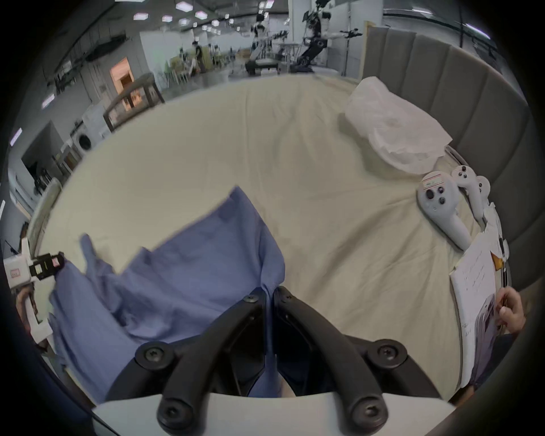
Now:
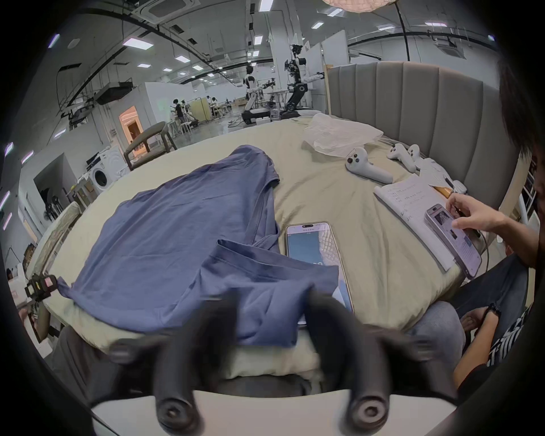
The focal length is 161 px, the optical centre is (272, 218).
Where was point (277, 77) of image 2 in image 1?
[290, 29]
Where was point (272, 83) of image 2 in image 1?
[284, 34]
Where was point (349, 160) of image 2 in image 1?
[429, 193]
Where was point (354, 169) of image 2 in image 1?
[432, 212]
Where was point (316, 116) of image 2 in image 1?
[367, 81]
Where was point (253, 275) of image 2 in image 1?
out of view
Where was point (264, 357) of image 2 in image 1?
out of view
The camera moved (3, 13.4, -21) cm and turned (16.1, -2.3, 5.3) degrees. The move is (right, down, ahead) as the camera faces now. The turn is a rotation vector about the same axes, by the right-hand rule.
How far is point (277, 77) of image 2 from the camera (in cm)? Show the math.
Same point in image 1: (290, 29)
Lens distortion: too large to triangulate
Depth by eye ≈ 425.9 cm
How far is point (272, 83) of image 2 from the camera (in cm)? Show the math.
Same point in image 1: (284, 34)
Lens distortion: too large to triangulate
Depth by eye ≈ 301.2 cm
